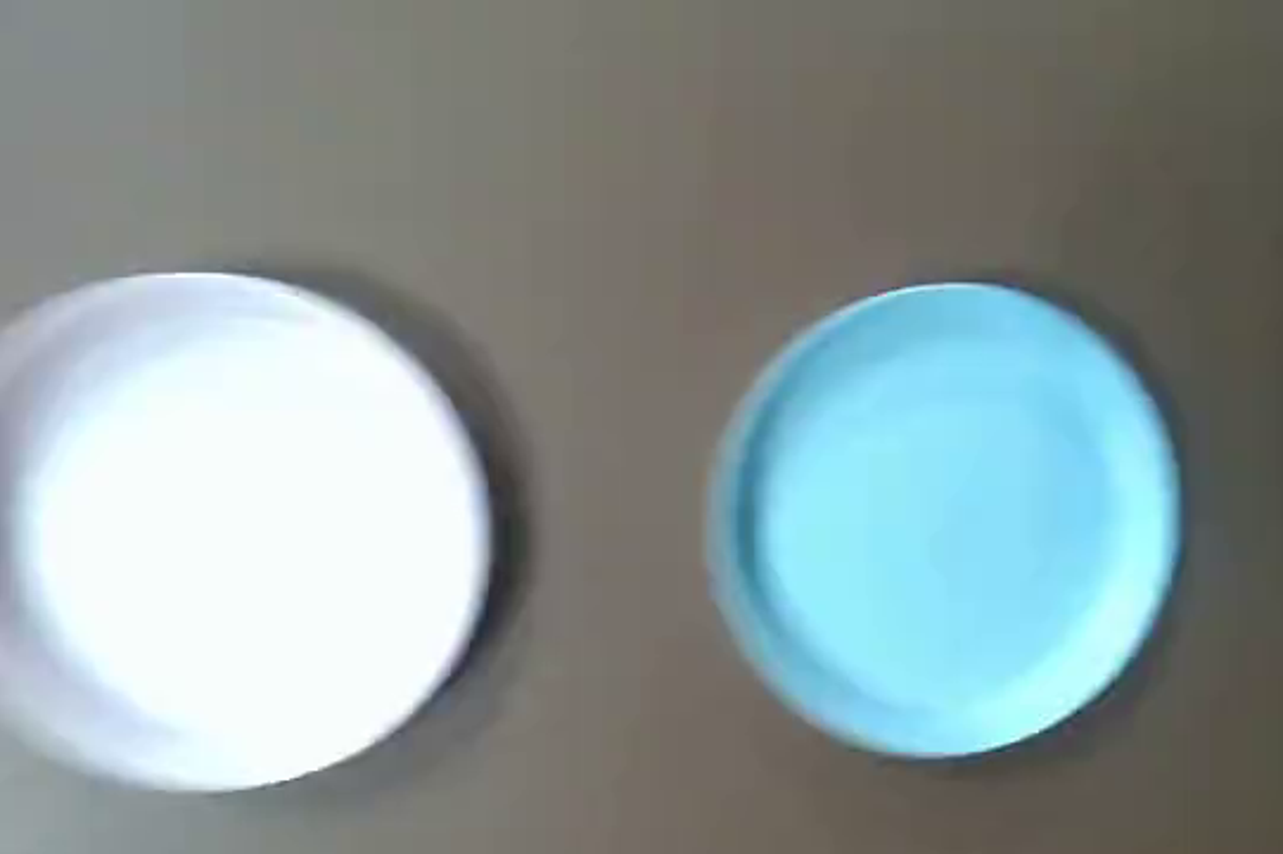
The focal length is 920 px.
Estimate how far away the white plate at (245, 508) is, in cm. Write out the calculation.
Physical size ≈ 18.8 cm
Edges: (243, 276), (243, 786)
Apparent size = 786 − 276 = 510 px
Depth = focal length × physical size / apparent size = 920 × 18.8 / 510 = 33.9 cm
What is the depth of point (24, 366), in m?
0.329
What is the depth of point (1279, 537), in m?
0.395
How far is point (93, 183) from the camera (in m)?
0.332
